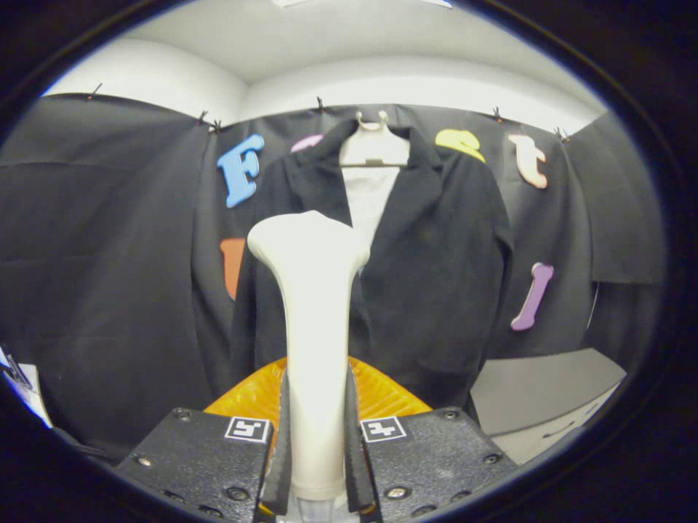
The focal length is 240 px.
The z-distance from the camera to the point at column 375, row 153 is 337 millimetres.
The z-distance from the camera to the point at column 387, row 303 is 293 millimetres.
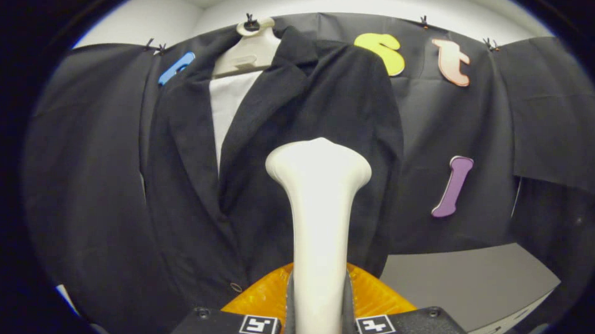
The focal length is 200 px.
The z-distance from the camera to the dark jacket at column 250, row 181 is 249 millimetres.
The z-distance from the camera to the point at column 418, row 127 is 634 millimetres.
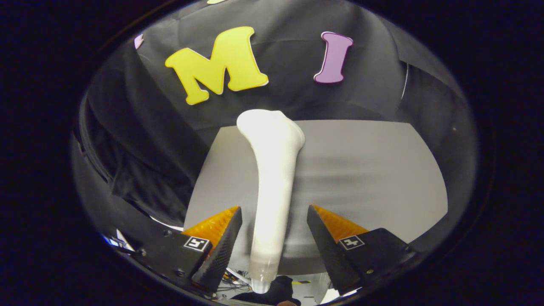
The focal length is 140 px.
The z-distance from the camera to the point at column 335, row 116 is 661 millimetres.
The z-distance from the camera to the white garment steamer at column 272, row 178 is 170 millimetres.
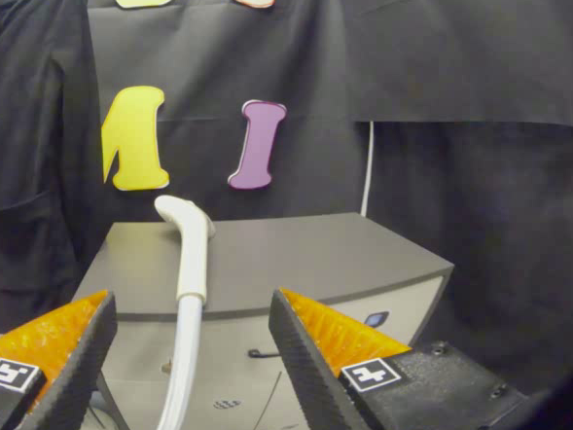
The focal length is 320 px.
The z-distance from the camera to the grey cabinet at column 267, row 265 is 478 millimetres.
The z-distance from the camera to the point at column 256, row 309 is 363 millimetres.
